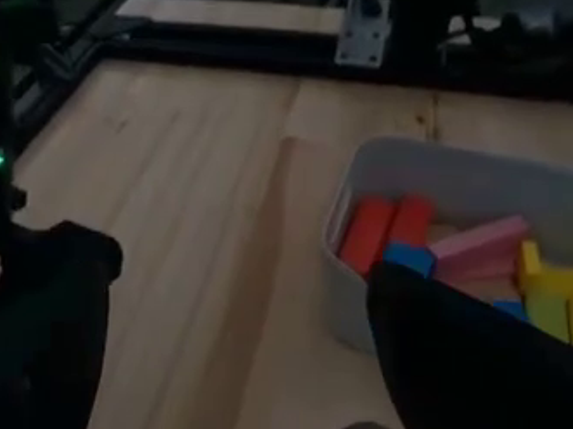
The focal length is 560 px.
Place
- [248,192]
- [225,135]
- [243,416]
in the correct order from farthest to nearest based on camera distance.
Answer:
[225,135]
[248,192]
[243,416]

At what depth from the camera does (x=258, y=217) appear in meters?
0.478

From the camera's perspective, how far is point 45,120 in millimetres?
570

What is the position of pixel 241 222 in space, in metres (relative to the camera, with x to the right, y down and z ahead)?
(-0.039, 0.006, 0.472)

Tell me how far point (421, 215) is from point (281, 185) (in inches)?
5.10

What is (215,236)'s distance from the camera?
459 mm

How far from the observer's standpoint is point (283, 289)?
42.3 centimetres

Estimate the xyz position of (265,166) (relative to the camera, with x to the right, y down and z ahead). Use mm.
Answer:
(-21, -45, 528)

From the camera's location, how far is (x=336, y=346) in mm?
390

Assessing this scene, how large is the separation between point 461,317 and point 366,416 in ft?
0.951

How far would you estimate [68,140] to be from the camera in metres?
0.549

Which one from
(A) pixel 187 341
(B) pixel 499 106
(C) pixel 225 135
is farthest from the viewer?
(B) pixel 499 106

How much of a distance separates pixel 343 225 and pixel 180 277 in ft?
0.419

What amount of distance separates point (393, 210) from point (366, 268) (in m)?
0.065

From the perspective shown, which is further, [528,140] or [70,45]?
[70,45]

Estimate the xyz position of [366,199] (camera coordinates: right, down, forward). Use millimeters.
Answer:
(58, -12, 443)

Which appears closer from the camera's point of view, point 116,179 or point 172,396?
point 172,396

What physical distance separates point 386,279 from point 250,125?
0.485 meters

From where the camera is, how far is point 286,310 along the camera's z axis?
1.340 ft

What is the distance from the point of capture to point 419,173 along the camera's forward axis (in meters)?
0.431

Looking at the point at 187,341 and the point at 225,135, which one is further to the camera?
the point at 225,135

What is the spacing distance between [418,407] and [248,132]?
19.29 inches

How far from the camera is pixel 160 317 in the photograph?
0.397 metres
